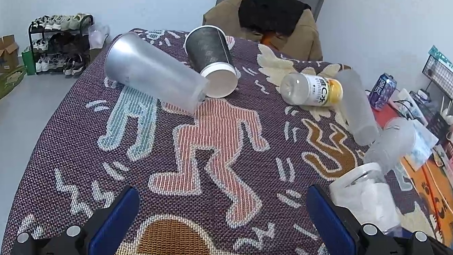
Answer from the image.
1. If the frosted tumbler at (133, 63) is struck on the side facing away from the dark paper cup at (207, 49), which way does it get knocked from the camera's view, left or right?
[a] right
[b] left
a
2. Which of the two gets the larger horizontal pixel coordinate, the frosted tumbler at (133, 63) or the bottle at (299, 89)?
[a] the bottle
[b] the frosted tumbler
a
3. Which of the dark paper cup at (207, 49) or the bottle at (299, 89) would a wiper moving upward from the image's bottom border reach sooner?
[a] the bottle
[b] the dark paper cup
a
4. In the camera view, does sliding the bottle at (299, 89) away from the dark paper cup at (207, 49) mean moving it left or right?
[a] left
[b] right
b
5. If you read the image row by row starting at the top edge, which of the bottle at (299, 89) or the dark paper cup at (207, 49) comes up first?
[a] the dark paper cup
[b] the bottle
a
